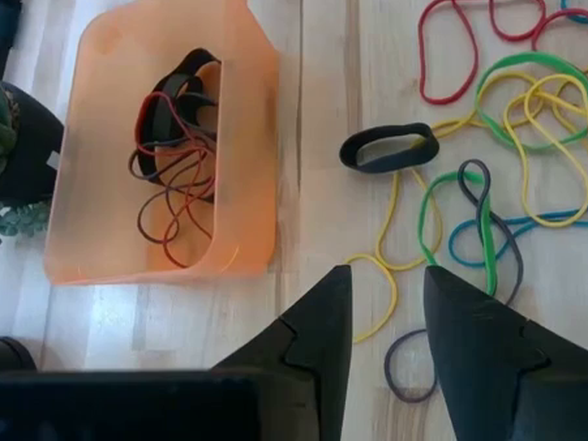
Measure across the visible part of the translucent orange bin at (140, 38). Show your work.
True size ~ 13.5 cm
Edge pixels: (67, 127), (274, 129)
Size in pixels = sqrt((274 - 67)**2 + (129 - 127)**2) = 207 px
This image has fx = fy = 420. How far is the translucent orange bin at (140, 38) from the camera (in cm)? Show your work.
Distance = focal length * true size / size in pixels = 420 * 13.5 / 207 = 27.4 cm
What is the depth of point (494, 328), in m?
0.071
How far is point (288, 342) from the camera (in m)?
0.066
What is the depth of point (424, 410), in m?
0.212
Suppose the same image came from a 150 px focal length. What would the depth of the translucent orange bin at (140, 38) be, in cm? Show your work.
Distance = focal length * true size / size in pixels = 150 * 13.5 / 207 = 9.8 cm
